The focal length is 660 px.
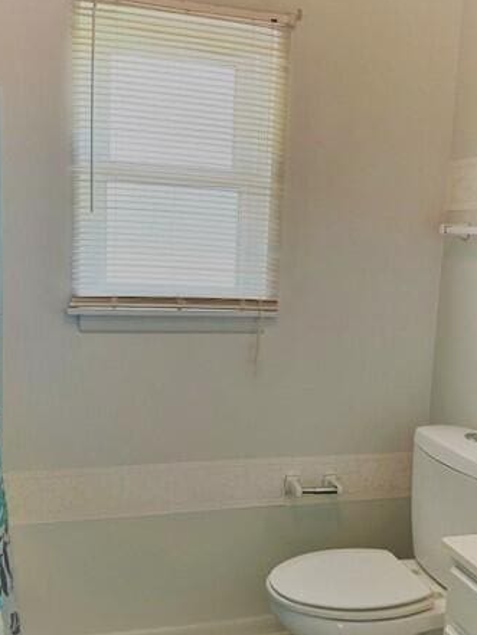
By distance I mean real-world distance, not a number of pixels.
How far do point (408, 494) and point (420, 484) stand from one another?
0.41 m

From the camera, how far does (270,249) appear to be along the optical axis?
7.00ft

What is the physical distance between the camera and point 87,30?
192 centimetres

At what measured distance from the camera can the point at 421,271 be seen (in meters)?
2.28

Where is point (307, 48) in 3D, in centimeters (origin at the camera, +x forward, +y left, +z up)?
(209, -22, 84)

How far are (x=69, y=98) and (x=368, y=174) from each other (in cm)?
96

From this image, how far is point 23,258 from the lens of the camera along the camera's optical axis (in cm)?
196

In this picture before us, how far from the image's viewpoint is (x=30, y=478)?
2034mm

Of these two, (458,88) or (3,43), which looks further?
(458,88)

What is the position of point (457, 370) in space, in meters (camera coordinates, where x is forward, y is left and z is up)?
(2.21, -0.74, -0.18)

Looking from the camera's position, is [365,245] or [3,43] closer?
[3,43]

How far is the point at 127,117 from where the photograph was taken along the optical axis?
1976mm

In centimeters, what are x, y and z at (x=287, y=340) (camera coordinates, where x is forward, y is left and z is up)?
(219, -16, -8)

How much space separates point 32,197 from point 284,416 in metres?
1.05

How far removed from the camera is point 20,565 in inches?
81.2

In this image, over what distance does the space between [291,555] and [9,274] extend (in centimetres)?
132

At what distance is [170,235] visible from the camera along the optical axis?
2046 millimetres

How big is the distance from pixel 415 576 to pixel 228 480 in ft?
2.18

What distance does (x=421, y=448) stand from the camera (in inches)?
77.3

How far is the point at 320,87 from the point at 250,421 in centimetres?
110
